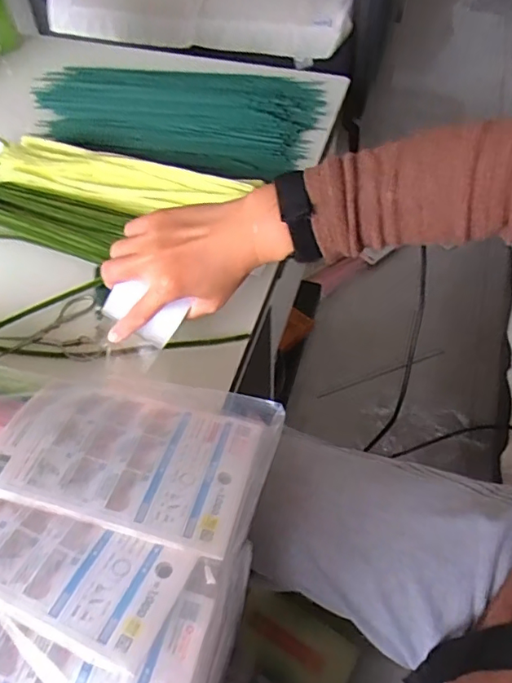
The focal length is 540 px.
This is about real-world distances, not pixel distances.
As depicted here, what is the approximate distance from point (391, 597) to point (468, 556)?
74 millimetres

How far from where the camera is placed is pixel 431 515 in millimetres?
468

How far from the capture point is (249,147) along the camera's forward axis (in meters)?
0.683

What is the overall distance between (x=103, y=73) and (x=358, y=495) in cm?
71.7

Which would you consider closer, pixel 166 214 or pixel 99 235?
pixel 166 214

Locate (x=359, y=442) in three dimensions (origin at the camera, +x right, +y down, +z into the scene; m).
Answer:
(0.203, 0.198, 1.067)

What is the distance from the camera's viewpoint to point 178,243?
0.406m

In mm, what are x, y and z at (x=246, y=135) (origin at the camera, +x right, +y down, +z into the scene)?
(-12, -264, 695)

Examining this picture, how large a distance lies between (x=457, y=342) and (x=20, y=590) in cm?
99.9

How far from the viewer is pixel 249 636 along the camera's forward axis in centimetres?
77.0

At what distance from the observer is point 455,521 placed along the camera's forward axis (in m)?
0.466

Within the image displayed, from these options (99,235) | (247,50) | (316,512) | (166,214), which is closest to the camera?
(166,214)

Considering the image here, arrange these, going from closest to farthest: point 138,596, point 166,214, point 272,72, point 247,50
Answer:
point 138,596, point 166,214, point 272,72, point 247,50

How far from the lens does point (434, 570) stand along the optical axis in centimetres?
45.6

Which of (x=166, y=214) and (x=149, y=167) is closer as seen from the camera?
(x=166, y=214)

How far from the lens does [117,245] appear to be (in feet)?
1.409

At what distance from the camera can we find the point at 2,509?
0.343 meters

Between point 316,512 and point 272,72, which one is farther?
point 272,72

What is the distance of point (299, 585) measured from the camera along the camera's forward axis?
19.50 inches

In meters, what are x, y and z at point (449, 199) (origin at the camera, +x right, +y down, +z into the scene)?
(0.125, -0.092, 0.351)

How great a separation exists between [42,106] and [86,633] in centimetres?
69.6

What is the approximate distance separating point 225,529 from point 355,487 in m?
0.174

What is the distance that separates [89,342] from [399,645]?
40.2cm
